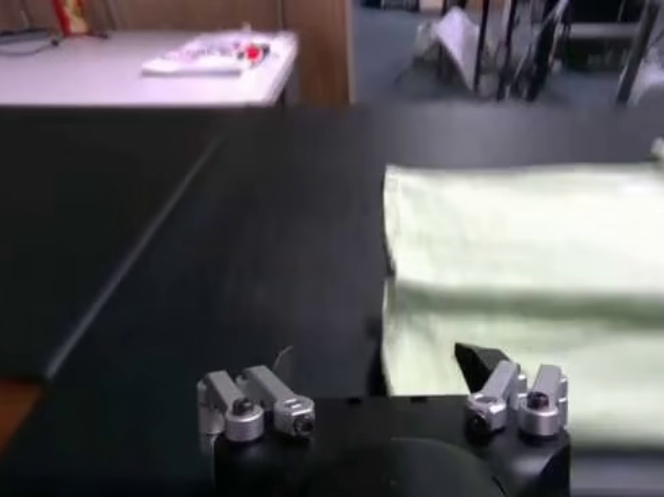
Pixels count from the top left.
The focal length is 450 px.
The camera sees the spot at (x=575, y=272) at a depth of 34.2 centimetres.
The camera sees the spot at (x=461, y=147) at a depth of 55.2 centimetres.
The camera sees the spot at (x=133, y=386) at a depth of 28.8 centimetres.
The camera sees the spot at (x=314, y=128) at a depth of 61.4 centimetres.
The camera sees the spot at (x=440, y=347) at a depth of 29.7 centimetres.
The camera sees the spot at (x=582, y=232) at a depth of 38.9 centimetres.
